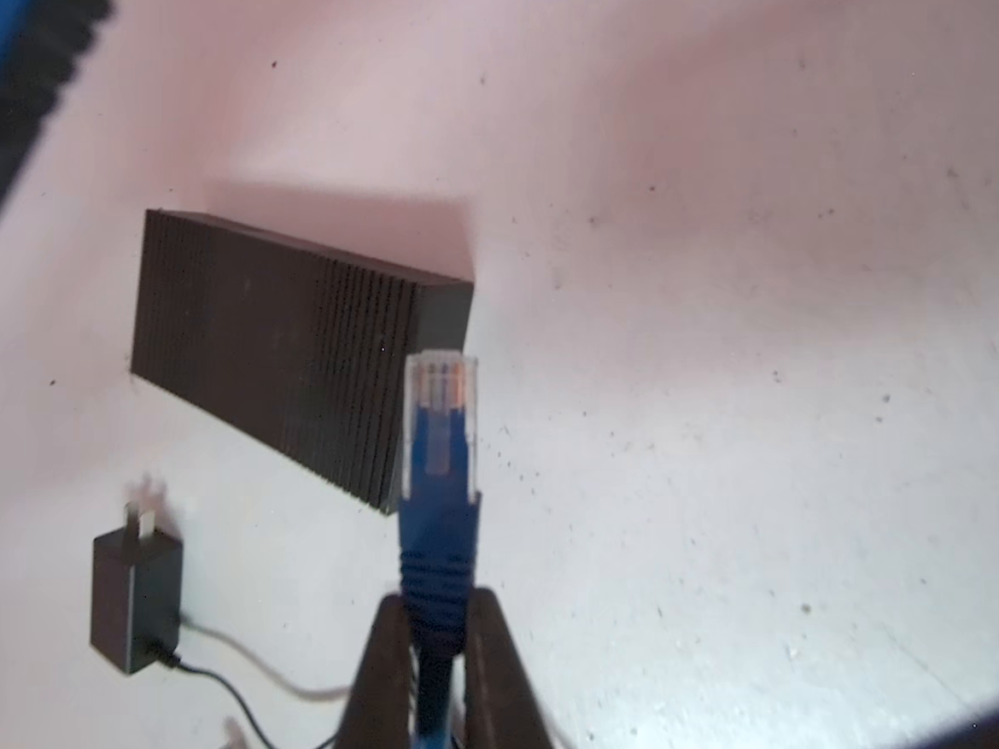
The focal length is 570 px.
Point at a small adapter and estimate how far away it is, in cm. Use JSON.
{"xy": [130, 634], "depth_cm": 25.2}
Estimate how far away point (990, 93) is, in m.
0.116
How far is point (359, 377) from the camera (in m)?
0.174
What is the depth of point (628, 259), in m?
0.156
